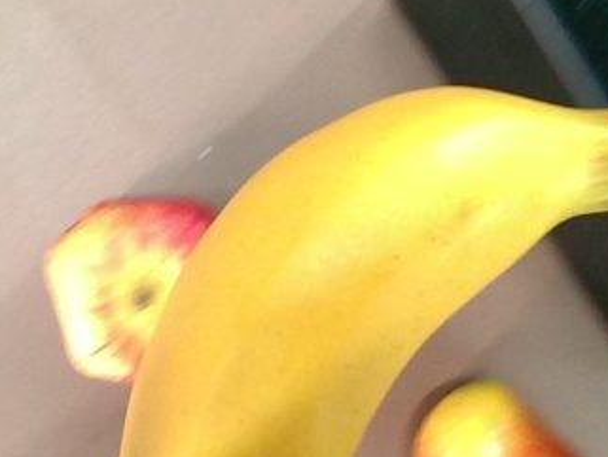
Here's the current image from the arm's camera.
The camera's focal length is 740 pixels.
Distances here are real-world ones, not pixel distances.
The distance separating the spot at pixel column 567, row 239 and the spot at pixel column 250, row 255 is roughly 0.24 m.
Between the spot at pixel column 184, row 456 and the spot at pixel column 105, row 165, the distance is 0.20 m.
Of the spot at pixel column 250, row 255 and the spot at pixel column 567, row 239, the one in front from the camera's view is the spot at pixel column 250, row 255.
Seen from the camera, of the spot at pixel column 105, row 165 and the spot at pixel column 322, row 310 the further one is the spot at pixel column 105, row 165.
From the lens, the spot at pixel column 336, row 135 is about 0.12 m away.
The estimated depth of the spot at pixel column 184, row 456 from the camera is 0.10 m.
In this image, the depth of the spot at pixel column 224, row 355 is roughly 0.10 m.
